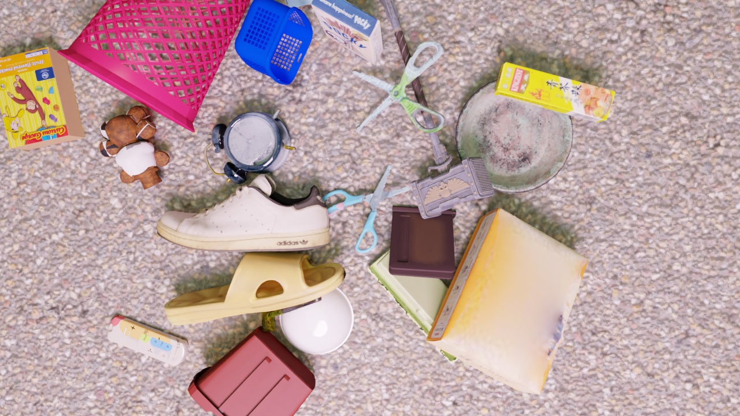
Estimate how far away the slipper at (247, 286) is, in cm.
73.7
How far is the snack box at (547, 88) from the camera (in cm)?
69.7
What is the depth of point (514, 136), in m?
0.718
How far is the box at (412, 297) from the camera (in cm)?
75.2
